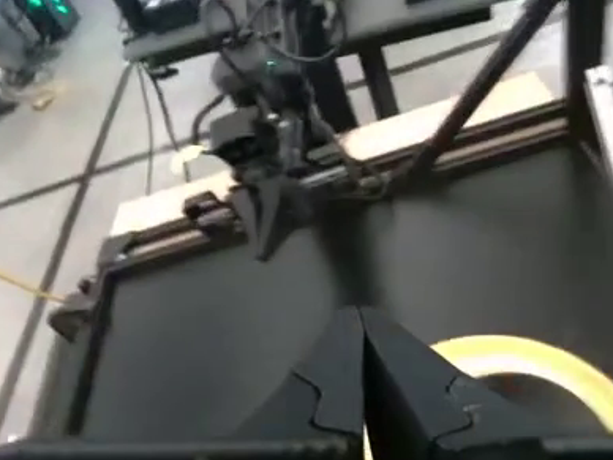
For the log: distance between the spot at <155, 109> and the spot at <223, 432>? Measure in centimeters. 279.4
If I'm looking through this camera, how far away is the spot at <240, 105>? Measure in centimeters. 52.4
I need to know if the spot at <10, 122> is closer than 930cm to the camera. Yes
